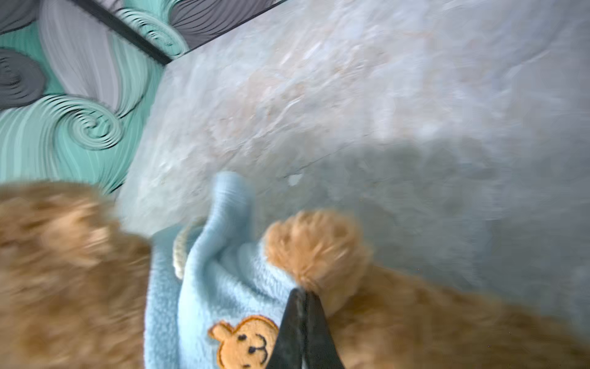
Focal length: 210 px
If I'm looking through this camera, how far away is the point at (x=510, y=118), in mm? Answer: Its depth is about 162 millimeters.
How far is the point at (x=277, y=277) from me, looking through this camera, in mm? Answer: Maybe 100 millimeters.
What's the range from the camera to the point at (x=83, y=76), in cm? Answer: Close to 52.1 centimeters.
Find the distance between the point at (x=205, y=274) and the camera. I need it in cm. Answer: Close to 11.0 centimeters.
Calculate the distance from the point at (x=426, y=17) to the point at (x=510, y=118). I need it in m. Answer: Roughly 0.137 meters.
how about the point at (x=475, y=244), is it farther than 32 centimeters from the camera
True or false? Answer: false
